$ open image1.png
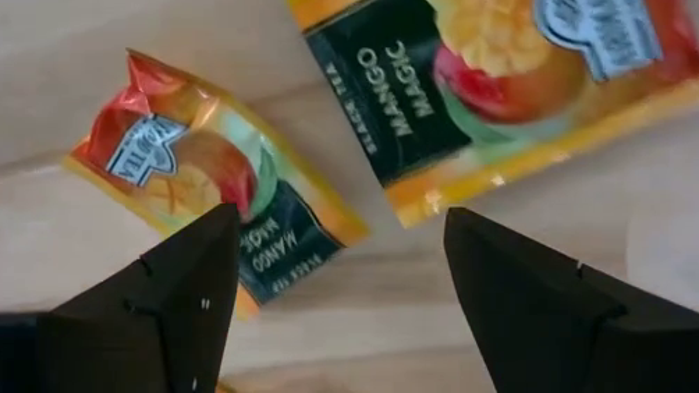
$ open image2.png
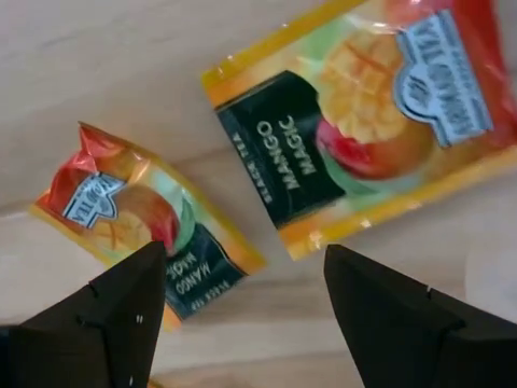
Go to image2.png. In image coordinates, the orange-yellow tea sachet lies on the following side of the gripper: left.
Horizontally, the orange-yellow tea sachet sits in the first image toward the left.
